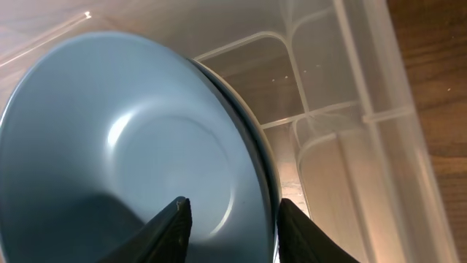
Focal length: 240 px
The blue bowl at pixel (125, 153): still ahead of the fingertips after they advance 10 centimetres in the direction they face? no
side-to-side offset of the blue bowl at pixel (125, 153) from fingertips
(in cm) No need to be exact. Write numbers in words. seven centimetres left
